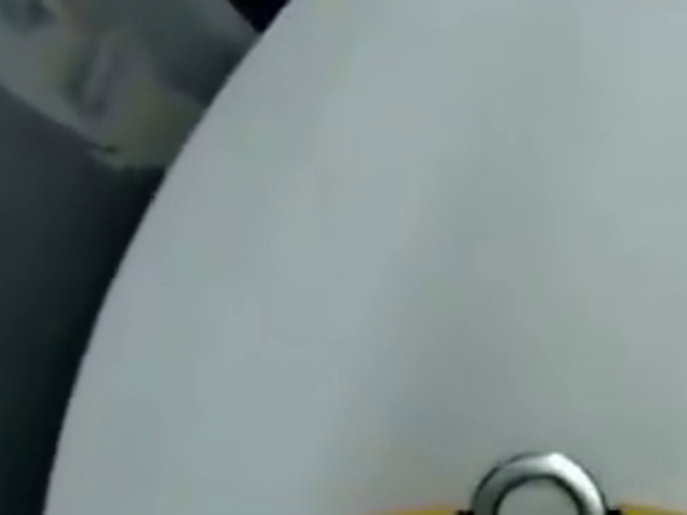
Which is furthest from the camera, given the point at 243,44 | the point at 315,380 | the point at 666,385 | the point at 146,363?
the point at 243,44

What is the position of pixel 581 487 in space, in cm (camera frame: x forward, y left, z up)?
(10.5, -5.4, -5.6)

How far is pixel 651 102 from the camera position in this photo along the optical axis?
0.15 metres

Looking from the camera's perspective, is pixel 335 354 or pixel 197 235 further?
pixel 197 235

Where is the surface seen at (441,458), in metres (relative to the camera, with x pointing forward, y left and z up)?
(0.122, -0.023, -0.051)

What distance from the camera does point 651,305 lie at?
120mm

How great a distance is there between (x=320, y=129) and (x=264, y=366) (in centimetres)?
9.0

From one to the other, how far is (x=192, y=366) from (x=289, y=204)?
0.06 m

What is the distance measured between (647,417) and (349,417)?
0.08 metres

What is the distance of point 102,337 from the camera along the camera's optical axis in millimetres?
183

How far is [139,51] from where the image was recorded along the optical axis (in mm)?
227

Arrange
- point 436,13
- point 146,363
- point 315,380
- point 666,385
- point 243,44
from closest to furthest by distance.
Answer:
1. point 666,385
2. point 315,380
3. point 146,363
4. point 436,13
5. point 243,44

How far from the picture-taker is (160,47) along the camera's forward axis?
234mm

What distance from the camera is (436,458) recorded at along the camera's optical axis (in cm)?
12.3

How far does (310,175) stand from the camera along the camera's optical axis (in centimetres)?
18.2

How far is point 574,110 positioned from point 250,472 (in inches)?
6.19

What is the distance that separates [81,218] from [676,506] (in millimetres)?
251

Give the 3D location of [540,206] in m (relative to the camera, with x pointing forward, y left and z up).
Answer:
(0.146, -0.059, 0.016)

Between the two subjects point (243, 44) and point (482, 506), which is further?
point (243, 44)

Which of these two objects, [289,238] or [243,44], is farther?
[243,44]

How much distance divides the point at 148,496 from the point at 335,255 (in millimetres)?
101

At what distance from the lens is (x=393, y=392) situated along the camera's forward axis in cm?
13.5

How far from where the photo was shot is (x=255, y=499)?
5.29 inches
